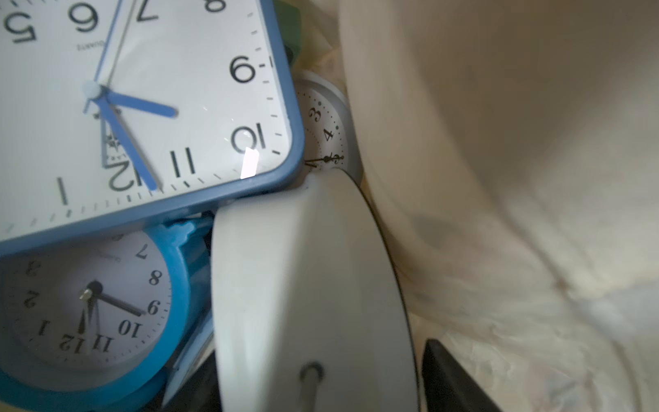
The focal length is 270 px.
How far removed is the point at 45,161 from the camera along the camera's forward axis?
99mm

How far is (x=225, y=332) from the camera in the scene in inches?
2.66

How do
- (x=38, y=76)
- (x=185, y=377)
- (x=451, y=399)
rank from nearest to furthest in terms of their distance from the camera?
(x=451, y=399) → (x=38, y=76) → (x=185, y=377)

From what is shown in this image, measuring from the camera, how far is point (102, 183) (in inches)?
4.08

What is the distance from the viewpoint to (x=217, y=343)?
67 millimetres

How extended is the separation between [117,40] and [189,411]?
4.83 inches

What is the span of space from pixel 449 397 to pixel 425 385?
0.019 meters

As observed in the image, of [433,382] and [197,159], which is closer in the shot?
[433,382]

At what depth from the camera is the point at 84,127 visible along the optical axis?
0.336ft

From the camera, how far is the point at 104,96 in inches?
4.07

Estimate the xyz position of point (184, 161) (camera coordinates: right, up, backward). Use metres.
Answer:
(-0.058, 0.017, -0.109)

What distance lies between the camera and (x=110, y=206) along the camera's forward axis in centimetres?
10.4

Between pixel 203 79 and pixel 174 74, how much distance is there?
0.011m

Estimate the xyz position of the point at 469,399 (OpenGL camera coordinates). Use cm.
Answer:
(3.5, -4.5, -6.8)

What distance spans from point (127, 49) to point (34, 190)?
5.9 centimetres

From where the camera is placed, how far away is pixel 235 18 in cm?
11.3

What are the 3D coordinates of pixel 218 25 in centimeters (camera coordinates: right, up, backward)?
(-4.6, 7.0, -11.2)

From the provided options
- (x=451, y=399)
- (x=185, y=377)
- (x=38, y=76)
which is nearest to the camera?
(x=451, y=399)

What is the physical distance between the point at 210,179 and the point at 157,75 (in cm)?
4.3

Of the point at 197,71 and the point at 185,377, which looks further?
the point at 185,377

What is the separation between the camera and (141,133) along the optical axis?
0.106m

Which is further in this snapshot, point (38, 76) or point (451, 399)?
point (38, 76)

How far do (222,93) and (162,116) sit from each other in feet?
0.081
